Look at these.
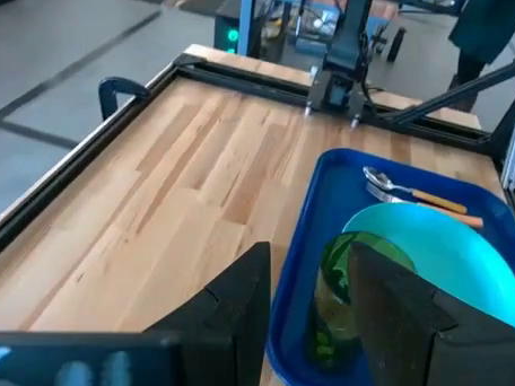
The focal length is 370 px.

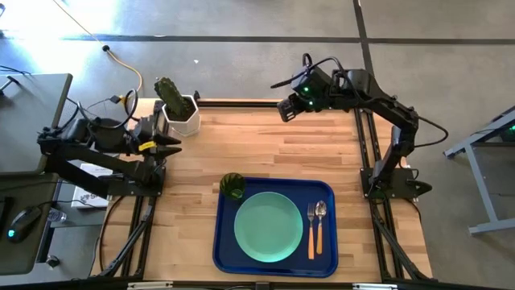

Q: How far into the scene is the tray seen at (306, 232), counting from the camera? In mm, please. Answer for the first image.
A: About 555 millimetres.
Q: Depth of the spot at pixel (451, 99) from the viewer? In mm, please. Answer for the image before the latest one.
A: The spot at pixel (451, 99) sits about 732 millimetres away.
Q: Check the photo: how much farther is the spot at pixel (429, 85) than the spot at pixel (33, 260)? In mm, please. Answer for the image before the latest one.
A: Around 2540 millimetres, I think.
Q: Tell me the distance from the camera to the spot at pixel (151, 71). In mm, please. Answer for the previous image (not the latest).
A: Close to 2623 millimetres.
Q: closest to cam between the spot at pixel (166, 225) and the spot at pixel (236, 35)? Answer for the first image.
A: The nearer one is the spot at pixel (166, 225).
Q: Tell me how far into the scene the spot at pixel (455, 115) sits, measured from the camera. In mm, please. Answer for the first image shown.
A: It's roughly 879 millimetres from the lens.
